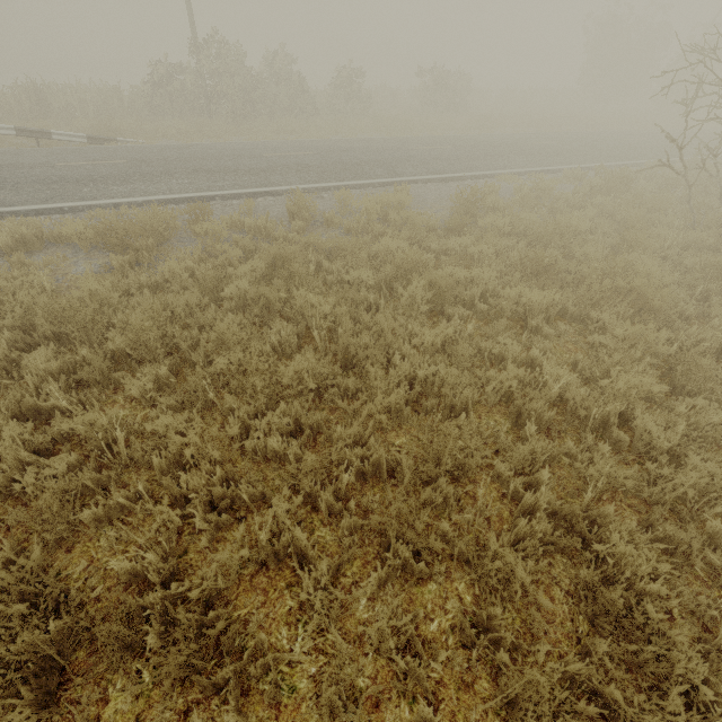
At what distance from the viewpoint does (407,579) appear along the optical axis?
2.75 meters

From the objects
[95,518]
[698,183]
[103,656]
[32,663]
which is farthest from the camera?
[698,183]

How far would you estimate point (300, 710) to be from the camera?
85.6 inches

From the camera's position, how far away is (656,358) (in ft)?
15.8

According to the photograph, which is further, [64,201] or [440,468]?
[64,201]

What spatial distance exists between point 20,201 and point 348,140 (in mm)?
11713

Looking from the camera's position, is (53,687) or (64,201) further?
(64,201)

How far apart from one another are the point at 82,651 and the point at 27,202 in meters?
9.60

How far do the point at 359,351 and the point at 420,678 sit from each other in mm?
2919

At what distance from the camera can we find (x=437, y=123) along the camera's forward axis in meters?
20.9

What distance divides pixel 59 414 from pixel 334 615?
3250 mm

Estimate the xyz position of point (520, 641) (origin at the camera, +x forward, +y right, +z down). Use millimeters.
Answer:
(2238, 990, 1738)

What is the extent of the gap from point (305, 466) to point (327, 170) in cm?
1040

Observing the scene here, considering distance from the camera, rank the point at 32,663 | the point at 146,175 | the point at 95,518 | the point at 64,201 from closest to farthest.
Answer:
1. the point at 32,663
2. the point at 95,518
3. the point at 64,201
4. the point at 146,175

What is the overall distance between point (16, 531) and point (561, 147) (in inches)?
786

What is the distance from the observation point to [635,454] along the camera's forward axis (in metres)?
3.72

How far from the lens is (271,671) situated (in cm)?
230

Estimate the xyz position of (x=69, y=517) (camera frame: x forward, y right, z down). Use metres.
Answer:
(2.83, -2.29, 1.23)

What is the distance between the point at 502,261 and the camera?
6.51 metres

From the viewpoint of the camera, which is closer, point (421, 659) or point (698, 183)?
point (421, 659)

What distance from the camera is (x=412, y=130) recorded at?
19812 mm

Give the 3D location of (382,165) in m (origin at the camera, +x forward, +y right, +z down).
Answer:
(11.80, 0.72, -6.40)
